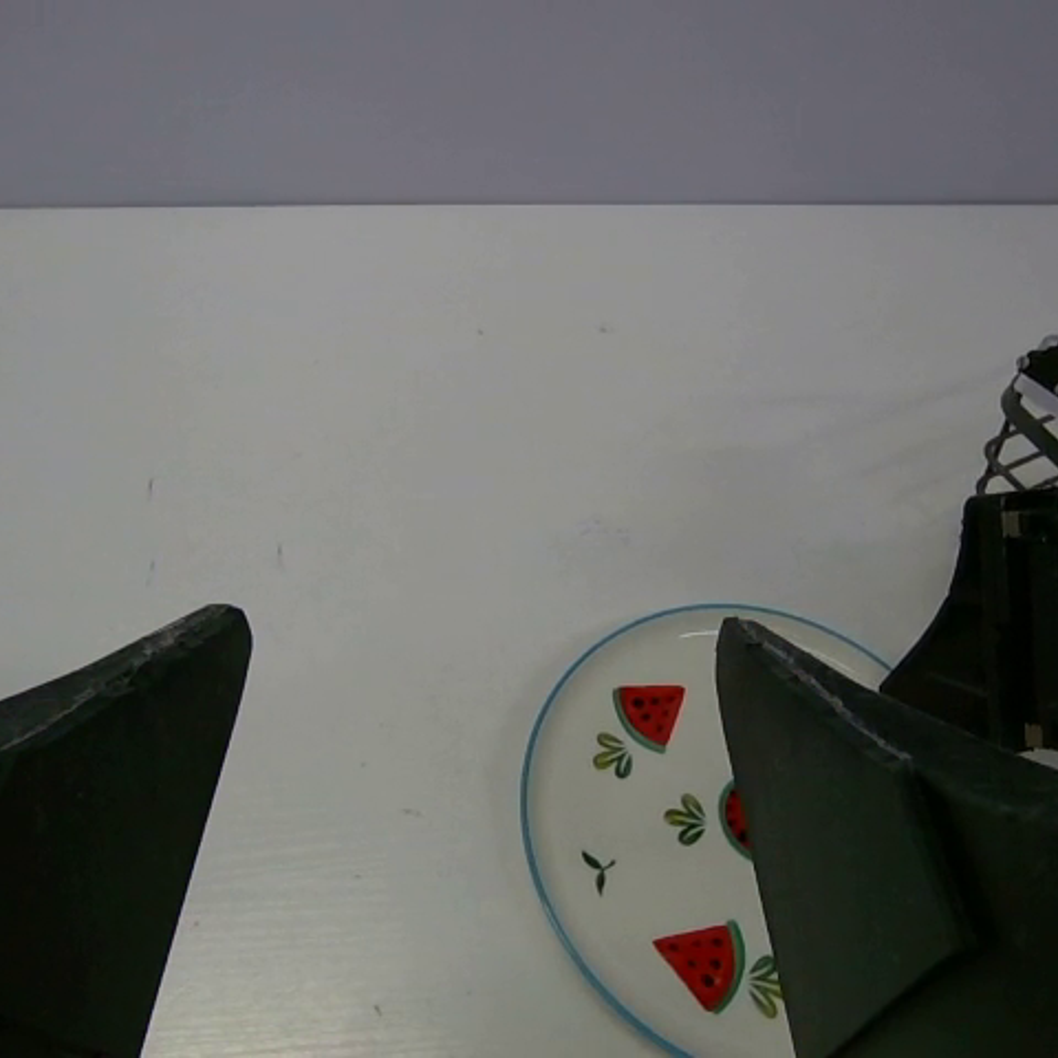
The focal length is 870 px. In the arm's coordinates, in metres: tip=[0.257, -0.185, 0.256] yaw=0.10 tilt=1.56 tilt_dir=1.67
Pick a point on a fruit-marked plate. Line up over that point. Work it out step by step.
Fruit-marked plate: at (635, 827)
Spot straight below the gripper: (428, 961)
Offset right in the picture ≈ 0.085 m
Offset up in the picture ≈ 0.054 m
Picture right, in the arm's axes = (cos(yaw), sin(yaw)) = (cos(0.10), sin(0.10)) = (0.995, 0.100)
Picture up, in the arm's axes = (-sin(yaw), cos(yaw)) = (-0.100, 0.995)
Move = offset right * picture right + offset up * picture up = 0.085 * (0.995, 0.100) + 0.054 * (-0.100, 0.995) = (0.079, 0.062) m
Goal = tip + move = (0.257, -0.185) + (0.079, 0.062) = (0.336, -0.123) m
Distance to move = sqrt(0.079^2 + 0.062^2) = 0.100 m
Lined up before the move (within 0.02 m)? 0.100 >= 0.02, so no
